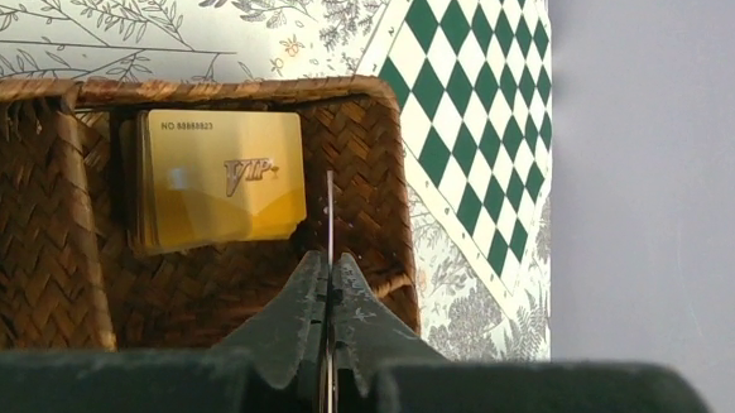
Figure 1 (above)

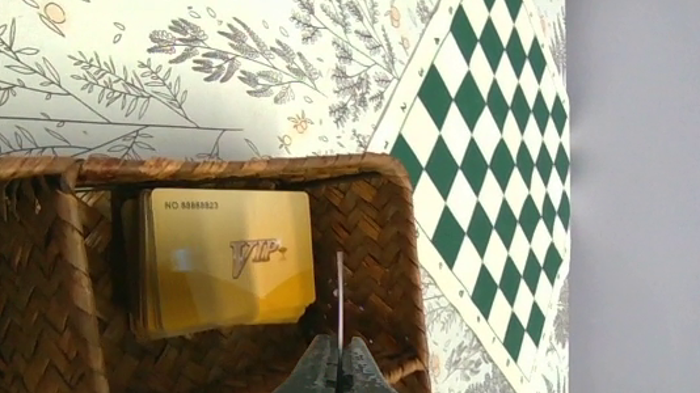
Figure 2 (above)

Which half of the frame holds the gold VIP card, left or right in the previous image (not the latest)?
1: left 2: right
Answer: 1
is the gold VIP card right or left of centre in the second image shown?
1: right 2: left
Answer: 2
